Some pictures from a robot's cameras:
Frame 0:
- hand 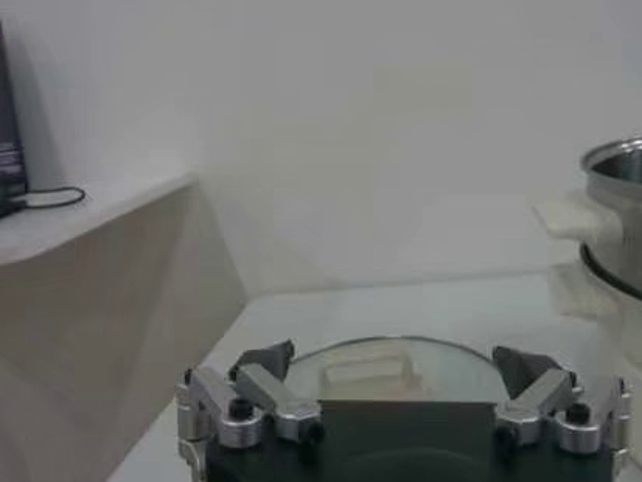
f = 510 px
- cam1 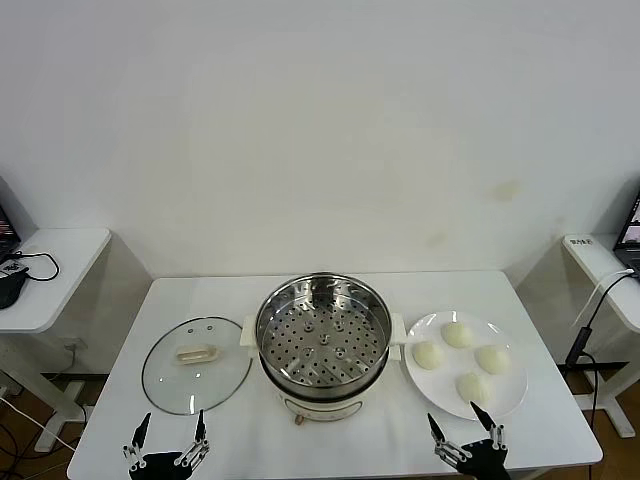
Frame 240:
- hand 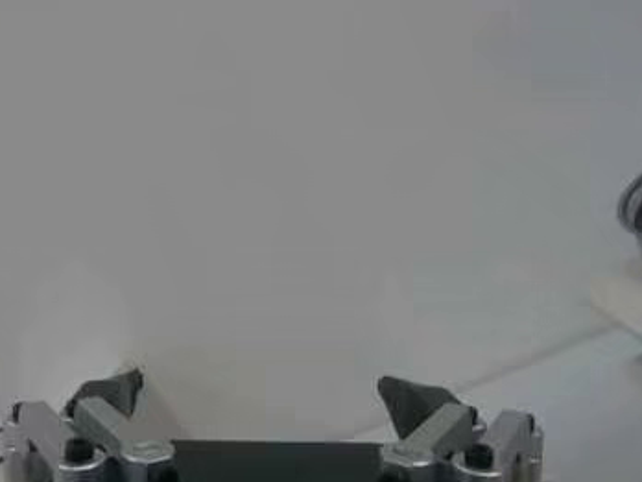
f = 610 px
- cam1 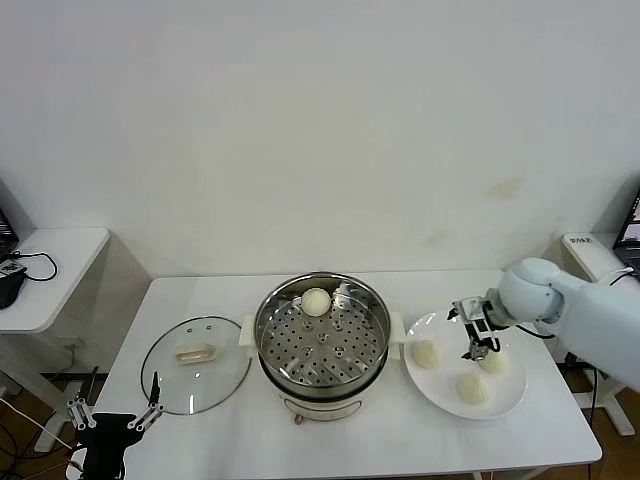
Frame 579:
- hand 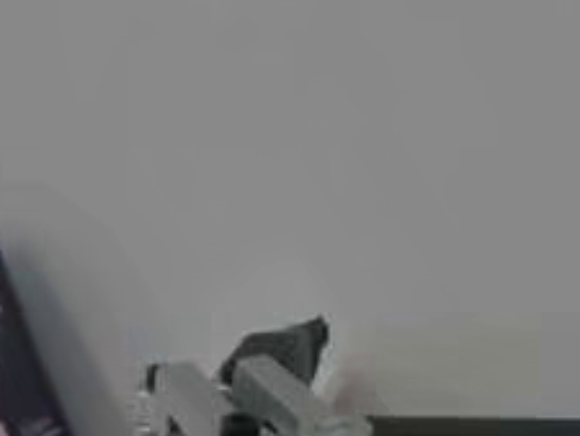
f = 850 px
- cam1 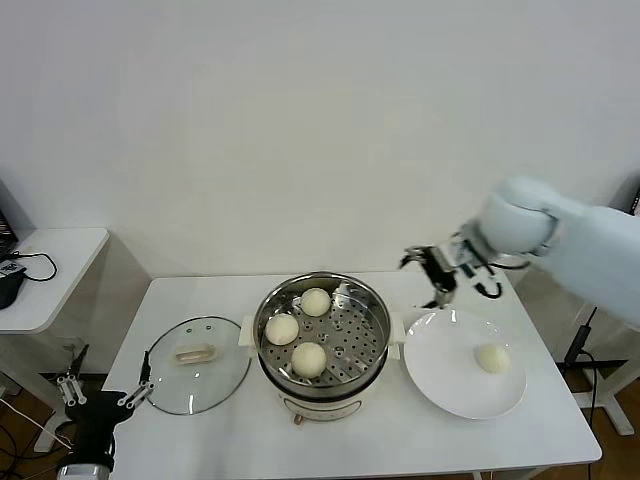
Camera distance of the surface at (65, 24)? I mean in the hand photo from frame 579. 79.1 cm.
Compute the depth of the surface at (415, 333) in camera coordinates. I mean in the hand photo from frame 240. 74.4 cm.
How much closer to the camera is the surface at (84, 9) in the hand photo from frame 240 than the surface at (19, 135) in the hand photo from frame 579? 16.9 cm.
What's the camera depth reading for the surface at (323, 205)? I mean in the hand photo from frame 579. 74.7 cm.
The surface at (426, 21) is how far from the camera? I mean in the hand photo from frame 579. 67.2 cm.
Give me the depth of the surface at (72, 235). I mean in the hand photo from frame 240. 72.9 cm.
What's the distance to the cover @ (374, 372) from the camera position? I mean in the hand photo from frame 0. 46.2 cm.
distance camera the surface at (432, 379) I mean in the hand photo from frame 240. 75.5 cm.
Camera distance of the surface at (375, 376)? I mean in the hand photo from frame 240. 75.6 cm.
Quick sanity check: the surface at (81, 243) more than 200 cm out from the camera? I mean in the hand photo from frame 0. No.
